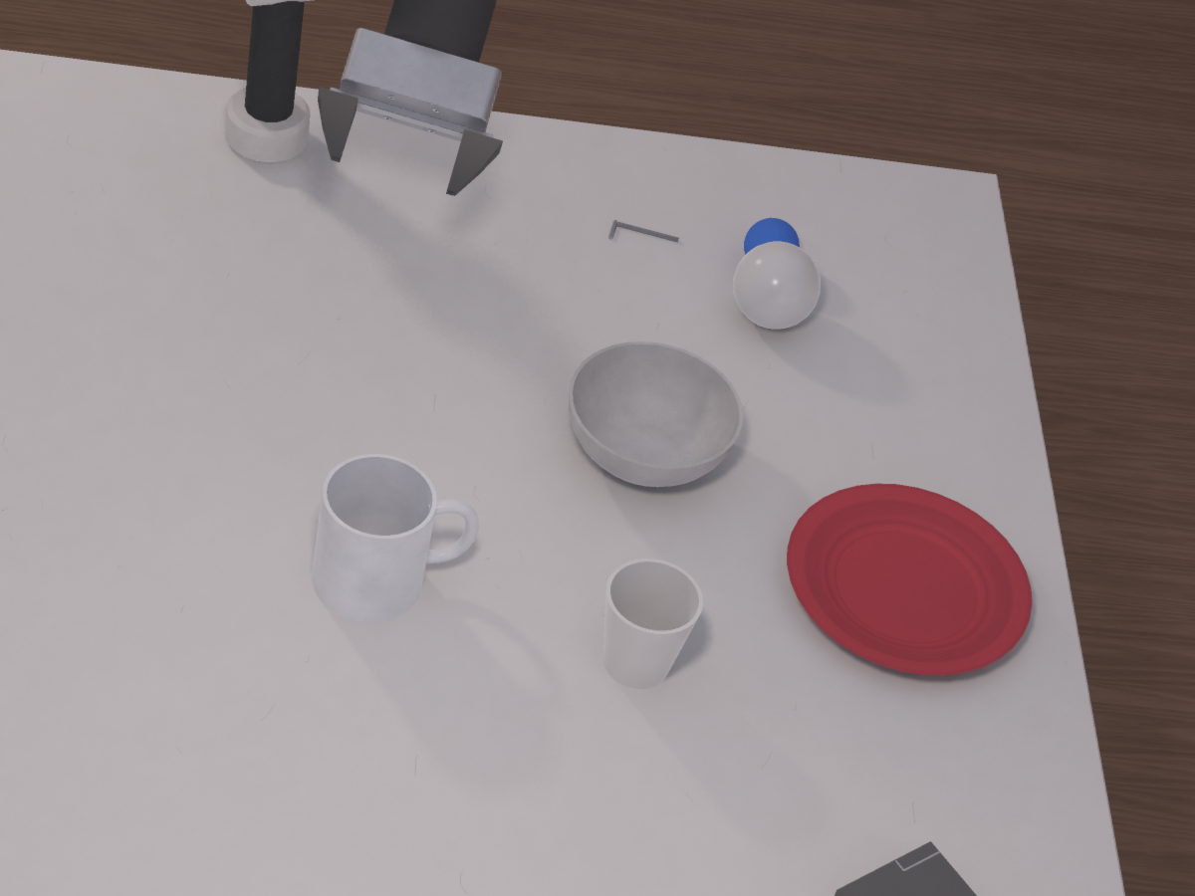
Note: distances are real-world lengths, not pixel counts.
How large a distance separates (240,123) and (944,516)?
67.4 cm

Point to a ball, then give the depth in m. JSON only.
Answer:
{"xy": [777, 285], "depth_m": 2.085}

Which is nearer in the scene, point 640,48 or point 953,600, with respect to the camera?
point 953,600

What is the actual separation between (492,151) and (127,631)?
0.44 m

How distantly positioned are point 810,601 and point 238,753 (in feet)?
1.46

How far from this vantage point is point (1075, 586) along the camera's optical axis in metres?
2.91

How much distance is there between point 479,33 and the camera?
1.90m

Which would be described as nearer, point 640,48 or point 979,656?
point 979,656

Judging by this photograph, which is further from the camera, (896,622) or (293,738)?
(896,622)

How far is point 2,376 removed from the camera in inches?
77.01

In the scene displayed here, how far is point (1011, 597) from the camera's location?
6.407ft

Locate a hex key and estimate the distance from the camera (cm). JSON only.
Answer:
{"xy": [639, 230], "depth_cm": 219.2}

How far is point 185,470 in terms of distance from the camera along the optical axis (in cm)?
192.1

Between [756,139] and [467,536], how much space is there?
5.296 feet

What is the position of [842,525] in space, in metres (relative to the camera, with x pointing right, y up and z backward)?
(0.189, -0.060, -1.980)

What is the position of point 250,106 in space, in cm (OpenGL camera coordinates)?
(-29.1, 28.7, -215.5)

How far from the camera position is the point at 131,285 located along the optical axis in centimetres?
204.8

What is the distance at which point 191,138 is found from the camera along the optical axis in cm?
218.2

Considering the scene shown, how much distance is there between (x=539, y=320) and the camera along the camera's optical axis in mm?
2098
